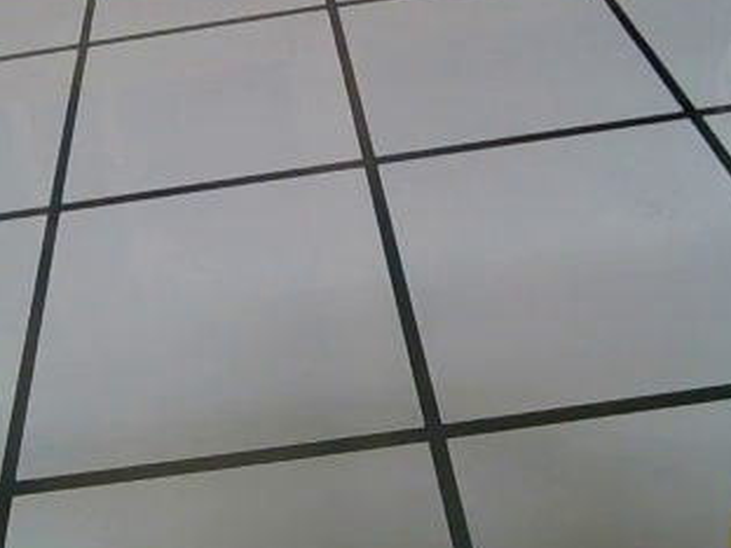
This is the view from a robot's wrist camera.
Which has the larger depth value, pixel (296, 305) or pixel (158, 115)? Return JSON.
Answer:
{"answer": "pixel (158, 115)"}
From where the camera stands, is pixel (453, 125) or pixel (99, 340) closer? Return JSON.
Answer:
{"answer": "pixel (99, 340)"}
From where this photo was taken, how far away is pixel (631, 286), in m? Roughly is fine. Return JSON.
Answer:
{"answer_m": 0.25}
How distant is pixel (158, 115) from pixel (296, 305), in m? Roughly is fine. Return JSON.
Answer:
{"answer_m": 0.11}
i need the depth for pixel (160, 251)
Answer in m. Roughly is fine. Return JSON.
Answer:
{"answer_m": 0.27}
Estimate the camera's range to pixel (343, 366). Answer in m. Roughly is fine. Return JSON.
Answer:
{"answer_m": 0.23}
